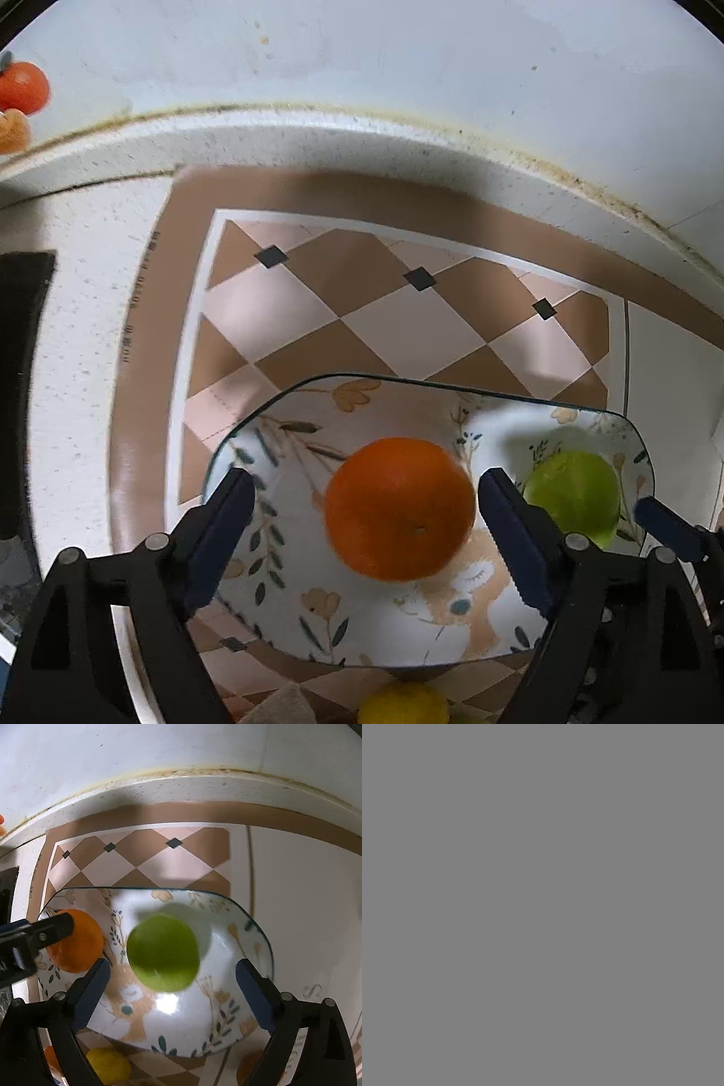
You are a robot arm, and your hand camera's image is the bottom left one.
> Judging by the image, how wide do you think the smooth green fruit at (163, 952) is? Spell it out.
Five centimetres.
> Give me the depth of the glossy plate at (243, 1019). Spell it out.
Twelve centimetres.
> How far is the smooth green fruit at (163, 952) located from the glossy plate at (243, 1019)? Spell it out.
Ten centimetres.
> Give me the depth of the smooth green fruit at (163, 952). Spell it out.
Eleven centimetres.
